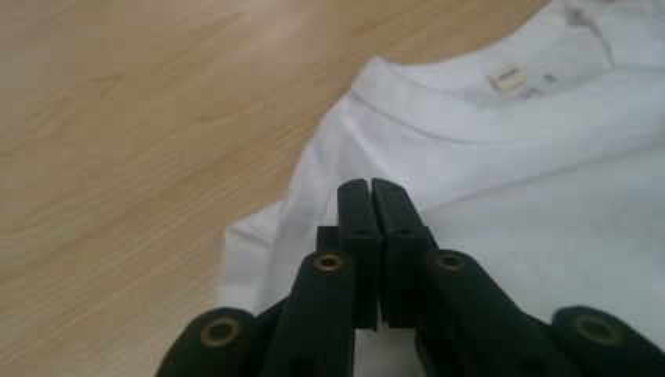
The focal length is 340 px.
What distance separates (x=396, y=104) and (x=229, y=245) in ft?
0.297

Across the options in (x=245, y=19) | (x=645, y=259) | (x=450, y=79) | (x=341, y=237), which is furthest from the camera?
(x=245, y=19)

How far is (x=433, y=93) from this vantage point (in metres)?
0.153

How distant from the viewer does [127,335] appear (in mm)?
113

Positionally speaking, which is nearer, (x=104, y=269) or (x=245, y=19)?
(x=104, y=269)

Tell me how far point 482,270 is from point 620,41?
179mm

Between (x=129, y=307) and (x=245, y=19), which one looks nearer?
(x=129, y=307)

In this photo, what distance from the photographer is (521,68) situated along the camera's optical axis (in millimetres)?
165

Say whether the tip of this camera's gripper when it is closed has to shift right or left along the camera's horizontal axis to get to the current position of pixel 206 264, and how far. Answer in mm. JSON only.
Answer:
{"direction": "left", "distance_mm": 56}

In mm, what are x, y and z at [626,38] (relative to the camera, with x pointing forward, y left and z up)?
(171, -149, 75)

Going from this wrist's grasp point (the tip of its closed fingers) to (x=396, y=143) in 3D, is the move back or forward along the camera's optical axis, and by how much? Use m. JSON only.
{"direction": "forward", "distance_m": 0.025}

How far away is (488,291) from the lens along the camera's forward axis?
62 mm

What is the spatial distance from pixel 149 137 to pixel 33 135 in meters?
0.052

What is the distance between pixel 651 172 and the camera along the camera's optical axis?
4.99 inches

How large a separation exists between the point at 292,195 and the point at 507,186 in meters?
0.080

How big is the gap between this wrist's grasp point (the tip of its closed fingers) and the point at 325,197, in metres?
0.016

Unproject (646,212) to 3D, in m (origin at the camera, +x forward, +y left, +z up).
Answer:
(0.116, -0.109, -0.009)

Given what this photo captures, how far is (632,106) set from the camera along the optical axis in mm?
152

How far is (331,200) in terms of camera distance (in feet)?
0.389

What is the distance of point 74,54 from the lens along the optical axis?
17.3cm

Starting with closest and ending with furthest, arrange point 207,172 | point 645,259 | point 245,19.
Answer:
point 645,259 → point 207,172 → point 245,19

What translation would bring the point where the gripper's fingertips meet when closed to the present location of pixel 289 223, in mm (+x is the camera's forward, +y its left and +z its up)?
(4, 25, -6)

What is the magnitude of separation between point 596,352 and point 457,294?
2.1cm

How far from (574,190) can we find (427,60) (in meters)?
0.089

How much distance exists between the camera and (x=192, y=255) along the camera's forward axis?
0.126 metres

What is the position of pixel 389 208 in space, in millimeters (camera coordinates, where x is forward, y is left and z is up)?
(86, -15, -5)

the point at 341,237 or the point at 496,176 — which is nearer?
the point at 341,237
